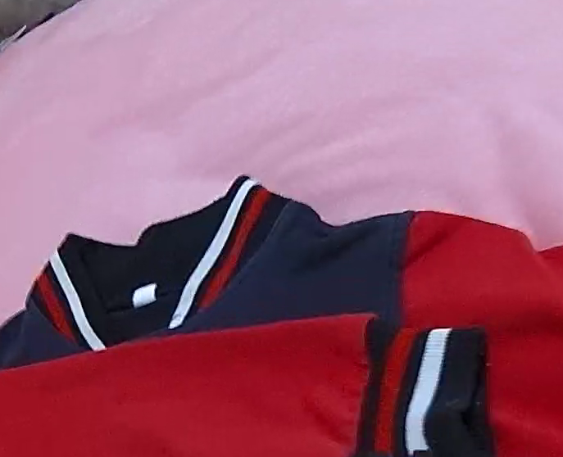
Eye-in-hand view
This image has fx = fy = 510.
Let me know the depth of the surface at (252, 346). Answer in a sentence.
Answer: The surface at (252, 346) lies at roughly 17.5 cm from the camera.
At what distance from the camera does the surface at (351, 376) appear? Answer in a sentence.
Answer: Measured from the camera, the surface at (351, 376) is 15.6 cm away.
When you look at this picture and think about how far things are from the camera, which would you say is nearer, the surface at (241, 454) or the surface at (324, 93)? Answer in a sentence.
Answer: Between the surface at (324, 93) and the surface at (241, 454), the nearer to the camera turns out to be the surface at (241, 454).
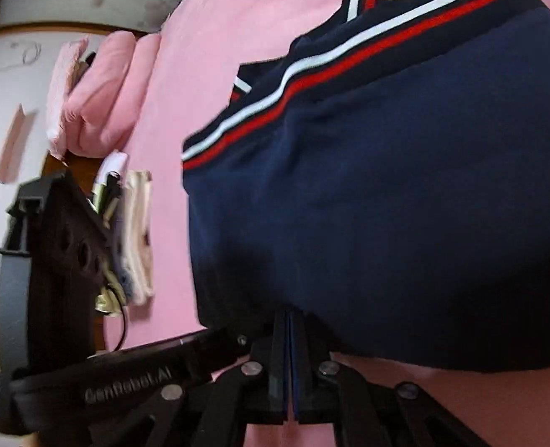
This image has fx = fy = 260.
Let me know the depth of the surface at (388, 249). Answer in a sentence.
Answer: The surface at (388, 249) lies at roughly 10.1 cm from the camera.
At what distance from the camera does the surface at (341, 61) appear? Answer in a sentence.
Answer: Measured from the camera, the surface at (341, 61) is 11.1 cm away.
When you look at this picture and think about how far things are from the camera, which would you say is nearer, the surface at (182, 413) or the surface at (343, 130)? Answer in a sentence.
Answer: Between the surface at (343, 130) and the surface at (182, 413), the nearer to the camera turns out to be the surface at (182, 413).
